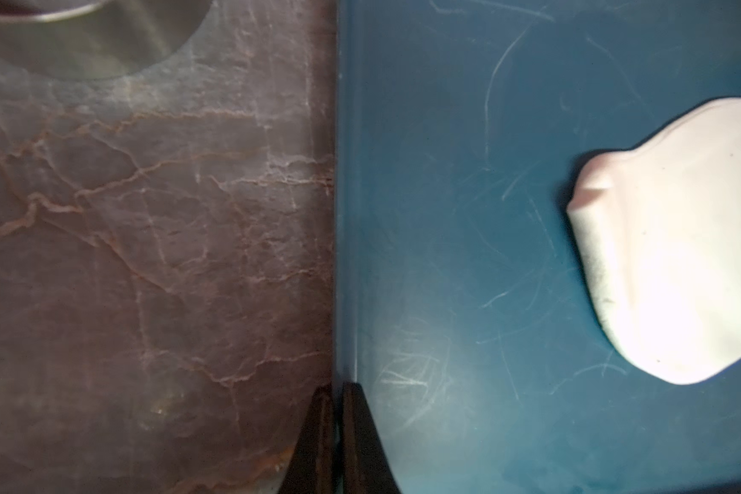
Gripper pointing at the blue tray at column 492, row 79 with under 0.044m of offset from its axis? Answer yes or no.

No.

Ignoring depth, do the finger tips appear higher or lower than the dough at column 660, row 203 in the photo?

The finger tips are lower in the photo.

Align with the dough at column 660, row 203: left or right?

Hmm, right.

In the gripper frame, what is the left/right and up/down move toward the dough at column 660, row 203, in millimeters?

You'd move 120mm to the right and 50mm up.

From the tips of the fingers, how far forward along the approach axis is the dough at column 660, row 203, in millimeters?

38mm in the pointing direction.

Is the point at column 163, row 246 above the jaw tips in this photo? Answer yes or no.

Yes.

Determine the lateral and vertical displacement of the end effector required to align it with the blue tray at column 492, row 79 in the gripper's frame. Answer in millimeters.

You'd move 55mm to the right and 89mm up.

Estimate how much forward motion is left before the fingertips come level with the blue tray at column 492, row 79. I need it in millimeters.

That'd be 51mm.

